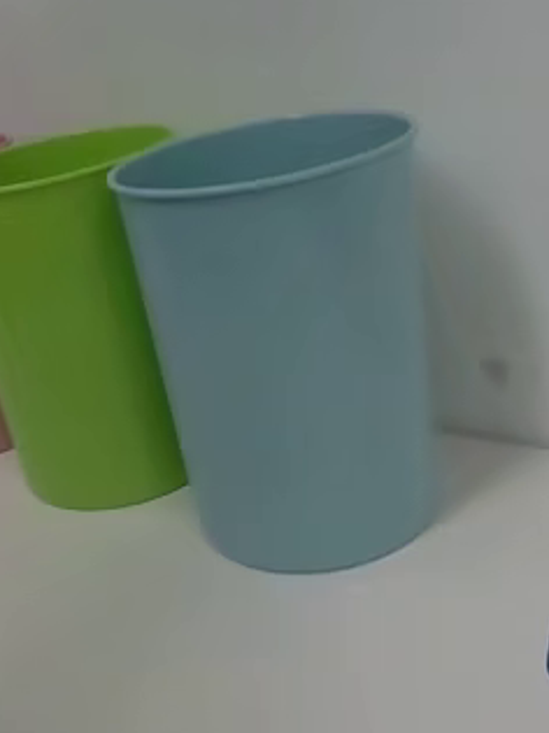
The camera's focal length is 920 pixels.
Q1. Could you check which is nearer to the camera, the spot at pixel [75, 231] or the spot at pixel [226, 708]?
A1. The spot at pixel [226, 708] is closer.

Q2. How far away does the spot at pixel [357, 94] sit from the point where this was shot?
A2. The depth is 21.9 inches.

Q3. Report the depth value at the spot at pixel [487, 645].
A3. Depth: 17.3 inches.

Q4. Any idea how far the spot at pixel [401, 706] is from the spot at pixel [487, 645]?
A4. I get 2.1 inches.

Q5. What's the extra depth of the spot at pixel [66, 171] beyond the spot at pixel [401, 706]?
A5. Approximately 9.5 inches.

